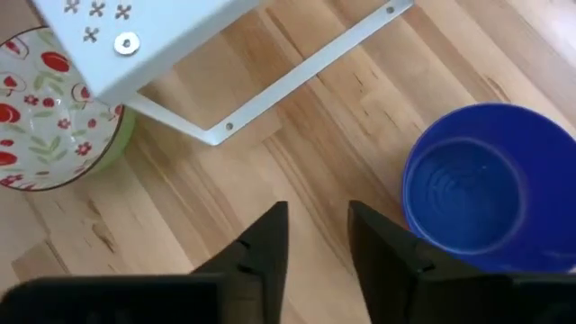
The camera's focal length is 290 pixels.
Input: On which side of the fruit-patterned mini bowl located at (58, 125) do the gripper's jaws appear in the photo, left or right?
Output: right
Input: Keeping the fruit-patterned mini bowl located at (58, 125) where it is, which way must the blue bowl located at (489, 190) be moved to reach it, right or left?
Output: left
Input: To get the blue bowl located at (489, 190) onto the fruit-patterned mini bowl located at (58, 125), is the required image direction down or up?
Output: up
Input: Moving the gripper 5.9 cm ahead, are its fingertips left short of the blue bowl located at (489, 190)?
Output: yes
